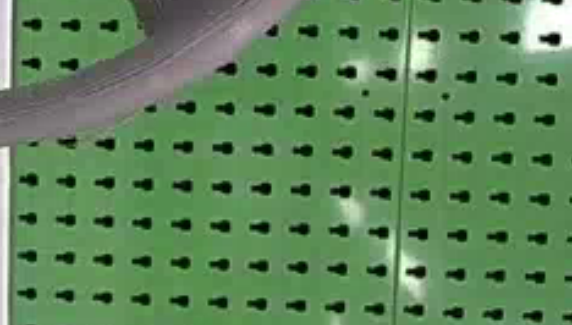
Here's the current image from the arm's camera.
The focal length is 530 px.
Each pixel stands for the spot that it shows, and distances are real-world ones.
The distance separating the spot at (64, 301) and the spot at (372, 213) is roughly 16.1 inches.
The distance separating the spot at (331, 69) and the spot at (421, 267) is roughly 11.2 inches.
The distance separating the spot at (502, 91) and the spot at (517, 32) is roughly 3.1 inches.
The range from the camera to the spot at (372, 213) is 27.3 inches.
